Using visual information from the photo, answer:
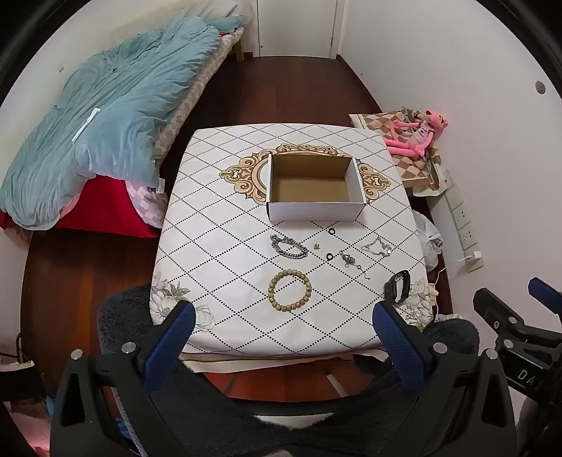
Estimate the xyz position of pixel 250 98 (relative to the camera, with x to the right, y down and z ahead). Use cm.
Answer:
(-23.8, -104.8, 135.0)

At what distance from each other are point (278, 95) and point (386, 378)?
5.656 feet

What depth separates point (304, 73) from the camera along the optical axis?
1569 millimetres

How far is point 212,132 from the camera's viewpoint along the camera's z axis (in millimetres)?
544

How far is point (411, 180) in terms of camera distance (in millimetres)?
763

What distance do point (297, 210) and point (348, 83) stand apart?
1876mm

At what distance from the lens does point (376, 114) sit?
35.81 inches

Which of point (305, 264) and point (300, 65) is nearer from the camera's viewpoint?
point (305, 264)

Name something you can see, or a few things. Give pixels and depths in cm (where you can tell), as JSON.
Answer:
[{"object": "blue quilt", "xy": [105, 123]}, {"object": "small stud", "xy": [317, 245], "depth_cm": 40.9}, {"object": "wooden bead bracelet", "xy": [289, 293]}, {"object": "thin silver chain", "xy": [378, 246]}, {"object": "silver charm chain", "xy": [349, 261]}, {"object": "table", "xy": [210, 253], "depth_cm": 40.1}]

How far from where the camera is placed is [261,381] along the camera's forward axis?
2.189ft

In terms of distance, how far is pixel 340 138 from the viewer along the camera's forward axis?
0.537 meters

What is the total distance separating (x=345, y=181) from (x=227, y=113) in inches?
47.34

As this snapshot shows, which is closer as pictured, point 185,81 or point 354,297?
point 354,297

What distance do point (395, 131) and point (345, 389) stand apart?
46.12 inches

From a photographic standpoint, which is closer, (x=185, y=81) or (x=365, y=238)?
(x=365, y=238)

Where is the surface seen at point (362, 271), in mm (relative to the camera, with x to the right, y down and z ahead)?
(153, 62, 391)

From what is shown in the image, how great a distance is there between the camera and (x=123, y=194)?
0.499 metres

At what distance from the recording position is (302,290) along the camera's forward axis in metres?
0.376
